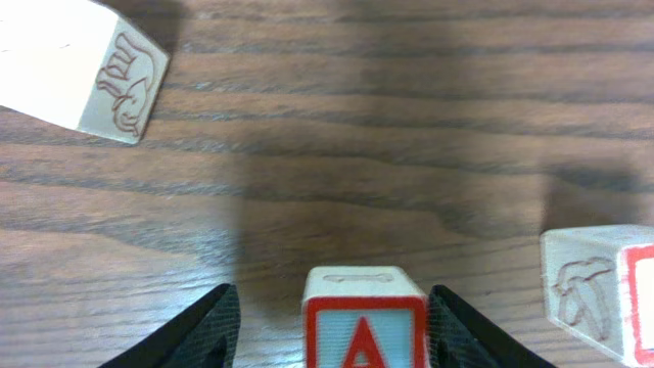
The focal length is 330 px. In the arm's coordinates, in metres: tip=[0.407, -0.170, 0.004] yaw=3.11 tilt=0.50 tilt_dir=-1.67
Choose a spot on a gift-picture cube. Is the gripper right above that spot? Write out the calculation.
Gift-picture cube: pixel (83, 64)
Where the gripper would land: (326, 301)
Gap right in the picture ≈ -0.059 m
Gap up in the picture ≈ 0.061 m
Picture right, in the arm's axes = (cos(yaw), sin(yaw)) = (cos(3.11), sin(3.11)) = (-1.000, 0.032)
Picture up, in the arm's axes = (-sin(yaw), cos(yaw)) = (-0.032, -1.000)
Move = gap right * picture right + gap up * picture up = -0.059 * (-1.000, 0.032) + 0.061 * (-0.032, -1.000) = (0.057, -0.063) m
New position = tip + move = (0.407, -0.170) + (0.057, -0.063) = (0.464, -0.233) m
Length of the move = sqrt(0.057^2 + (-0.063)^2) = 0.085 m
Lined up (within 0.02 m)? 0.085 >= 0.02, so no
